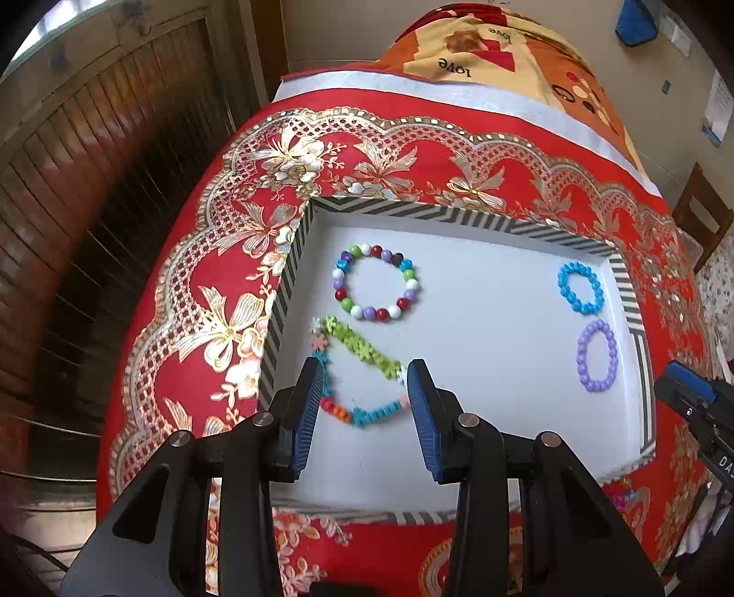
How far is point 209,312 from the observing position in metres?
0.213

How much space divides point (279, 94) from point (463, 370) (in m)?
0.425

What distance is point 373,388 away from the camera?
0.188 meters

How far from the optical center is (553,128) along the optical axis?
0.278m

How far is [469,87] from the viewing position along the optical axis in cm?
29.1

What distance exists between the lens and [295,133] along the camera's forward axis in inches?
11.65

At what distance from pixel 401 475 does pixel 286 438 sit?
0.416 feet

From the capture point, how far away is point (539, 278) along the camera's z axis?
0.232m

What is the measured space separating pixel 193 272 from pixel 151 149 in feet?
0.859

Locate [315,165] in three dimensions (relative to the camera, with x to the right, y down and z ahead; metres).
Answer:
(-0.054, -0.153, 0.291)

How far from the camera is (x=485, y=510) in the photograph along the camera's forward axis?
1.79 inches

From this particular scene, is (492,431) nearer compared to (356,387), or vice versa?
(492,431)

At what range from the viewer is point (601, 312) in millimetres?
217

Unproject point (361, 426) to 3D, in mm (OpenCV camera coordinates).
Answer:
(-1, 83, 176)

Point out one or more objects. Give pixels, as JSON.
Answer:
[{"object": "wooden chair", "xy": [702, 221]}, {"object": "wooden shuttered wall", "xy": [92, 184]}]

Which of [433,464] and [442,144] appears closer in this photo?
[433,464]

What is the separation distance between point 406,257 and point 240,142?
0.268m

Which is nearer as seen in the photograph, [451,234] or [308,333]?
[308,333]
